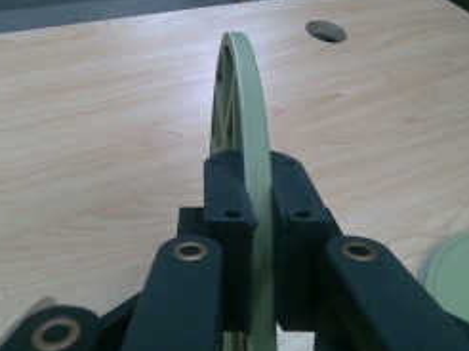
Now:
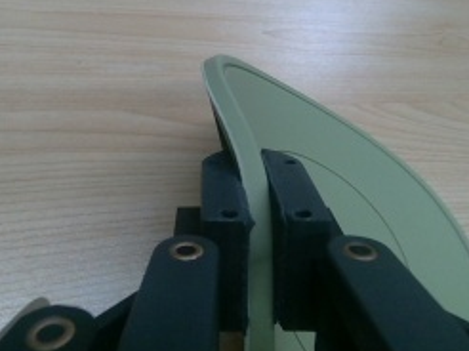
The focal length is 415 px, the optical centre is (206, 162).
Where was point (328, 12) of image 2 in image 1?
[39, 144]
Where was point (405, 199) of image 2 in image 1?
hidden
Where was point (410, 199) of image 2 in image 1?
hidden
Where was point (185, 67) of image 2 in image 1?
out of view
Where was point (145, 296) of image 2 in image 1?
on the gripper
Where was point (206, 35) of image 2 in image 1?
out of view
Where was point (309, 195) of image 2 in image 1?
on the gripper
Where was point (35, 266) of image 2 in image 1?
out of view
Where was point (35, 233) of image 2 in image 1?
out of view
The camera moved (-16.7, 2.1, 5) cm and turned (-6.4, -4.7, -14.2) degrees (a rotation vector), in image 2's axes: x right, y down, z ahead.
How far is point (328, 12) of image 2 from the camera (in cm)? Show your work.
Match in image 1: (39, 144)
Lens distortion: small
Corrected for the turn = (39, 144) rotated by (6.4, 4.7, 14.2) degrees = (90, 63)
Disparity in x = 90 - 328 = -238 px
Pixels from centre = 90 - 206 = -116 px
Depth = (focal length * move right - pixels from centre * move ahead) / disparity = (415 * (-16.7) - (-116) * 5) / (-238) = (-6930.5 - (-580)) / (-238) = -6350.5 / (-238) = 26.7 cm
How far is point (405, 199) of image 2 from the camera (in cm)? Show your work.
Match in image 1: hidden, so can't triangulate
Depth by eye ≈ 17.4 cm
